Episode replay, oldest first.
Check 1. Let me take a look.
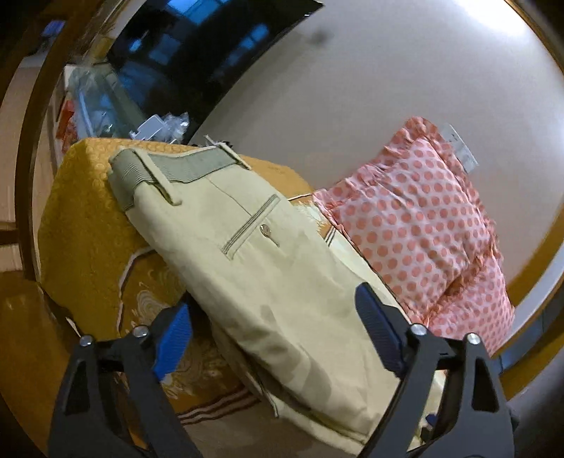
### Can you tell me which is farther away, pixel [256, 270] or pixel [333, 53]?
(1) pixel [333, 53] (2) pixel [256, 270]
(1) pixel [333, 53]

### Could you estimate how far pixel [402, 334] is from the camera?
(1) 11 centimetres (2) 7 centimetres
(2) 7 centimetres

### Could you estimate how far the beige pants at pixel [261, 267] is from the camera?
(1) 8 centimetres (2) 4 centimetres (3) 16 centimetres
(3) 16 centimetres

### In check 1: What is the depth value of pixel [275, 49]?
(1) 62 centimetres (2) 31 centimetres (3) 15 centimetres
(1) 62 centimetres

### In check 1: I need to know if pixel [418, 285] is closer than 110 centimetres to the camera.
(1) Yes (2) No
(1) Yes

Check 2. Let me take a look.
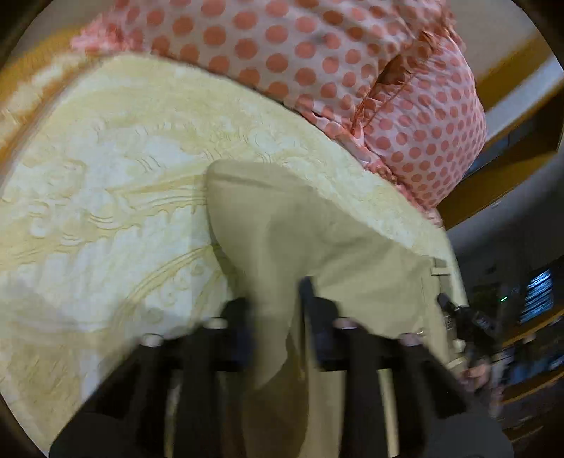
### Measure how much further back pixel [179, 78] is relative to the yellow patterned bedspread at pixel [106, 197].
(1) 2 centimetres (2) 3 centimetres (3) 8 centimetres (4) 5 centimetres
(3) 8 centimetres

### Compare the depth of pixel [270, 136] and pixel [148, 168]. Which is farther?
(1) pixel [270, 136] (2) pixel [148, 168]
(1) pixel [270, 136]

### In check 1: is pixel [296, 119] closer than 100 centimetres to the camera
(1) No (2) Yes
(2) Yes

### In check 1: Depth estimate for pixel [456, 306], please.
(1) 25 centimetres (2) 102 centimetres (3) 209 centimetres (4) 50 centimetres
(4) 50 centimetres

